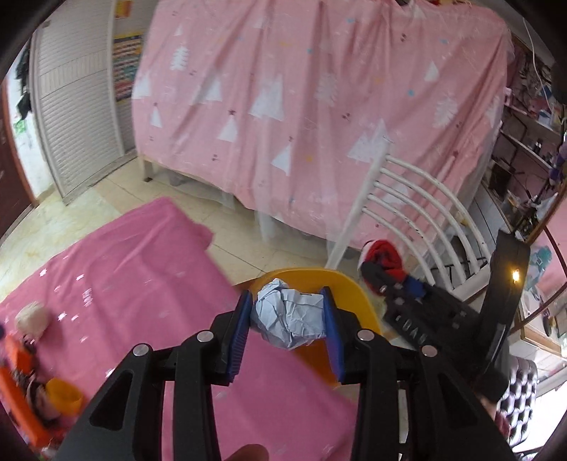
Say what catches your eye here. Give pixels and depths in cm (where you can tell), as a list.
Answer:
- orange wrapper [21,401]
- crumpled pale blue paper ball [287,316]: 10.1 cm
- pink sheet [301,106]: 77.4 cm
- yellow basin [349,287]: 40.0 cm
- pink star-print tablecloth [124,284]: 19.7 cm

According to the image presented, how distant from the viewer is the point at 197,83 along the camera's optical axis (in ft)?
2.81

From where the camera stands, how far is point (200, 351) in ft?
0.22

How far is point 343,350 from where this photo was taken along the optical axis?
7.1 cm

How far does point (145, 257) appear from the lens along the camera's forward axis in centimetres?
22.5

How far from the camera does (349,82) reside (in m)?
0.70

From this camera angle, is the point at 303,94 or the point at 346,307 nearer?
the point at 346,307

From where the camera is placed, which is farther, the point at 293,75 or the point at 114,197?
the point at 114,197

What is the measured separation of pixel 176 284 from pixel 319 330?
0.18 metres

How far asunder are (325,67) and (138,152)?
4.675 ft

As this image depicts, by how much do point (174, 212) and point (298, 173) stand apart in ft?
2.42

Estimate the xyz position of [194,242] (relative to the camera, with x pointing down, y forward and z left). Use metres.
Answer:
(0.001, 0.255, 0.112)

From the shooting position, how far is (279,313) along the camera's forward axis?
0.10m

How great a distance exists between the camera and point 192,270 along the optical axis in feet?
0.75

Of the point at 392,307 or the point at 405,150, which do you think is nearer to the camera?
the point at 392,307

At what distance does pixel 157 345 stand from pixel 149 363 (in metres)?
0.14

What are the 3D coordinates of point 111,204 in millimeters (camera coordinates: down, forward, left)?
(-284, 1270, 1341)

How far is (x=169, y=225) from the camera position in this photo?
263 mm
